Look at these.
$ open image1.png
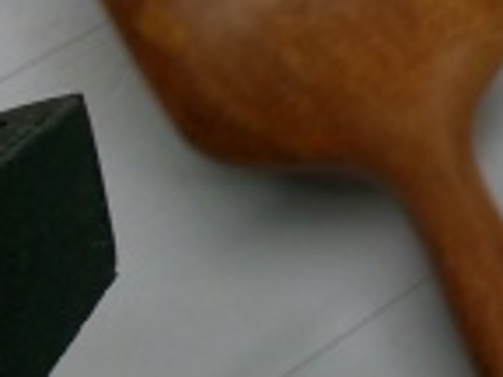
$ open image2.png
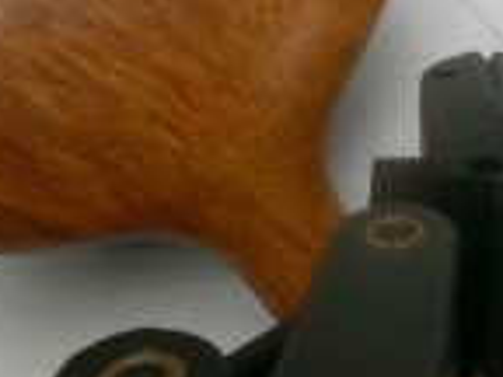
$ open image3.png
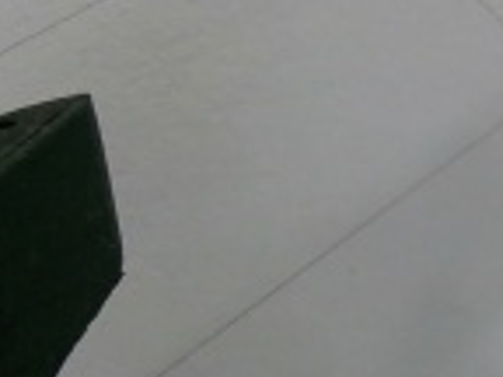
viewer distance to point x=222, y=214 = 19.0 cm.
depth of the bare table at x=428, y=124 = 19.4 cm.
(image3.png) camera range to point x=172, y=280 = 18.4 cm.
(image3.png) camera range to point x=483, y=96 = 19.6 cm.
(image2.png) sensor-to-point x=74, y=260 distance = 14.2 cm.
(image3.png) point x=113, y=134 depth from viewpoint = 20.1 cm.
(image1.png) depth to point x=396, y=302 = 16.7 cm.
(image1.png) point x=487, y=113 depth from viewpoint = 17.4 cm.
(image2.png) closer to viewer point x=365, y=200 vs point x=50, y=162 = Point x=50, y=162.
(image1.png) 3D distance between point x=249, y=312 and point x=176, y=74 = 5.5 cm.
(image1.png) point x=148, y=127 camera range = 18.6 cm.
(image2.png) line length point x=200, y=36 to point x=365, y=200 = 4.7 cm.
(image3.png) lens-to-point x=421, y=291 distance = 17.7 cm.
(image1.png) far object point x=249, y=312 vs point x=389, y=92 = Point x=249, y=312.
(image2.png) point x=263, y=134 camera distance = 10.9 cm.
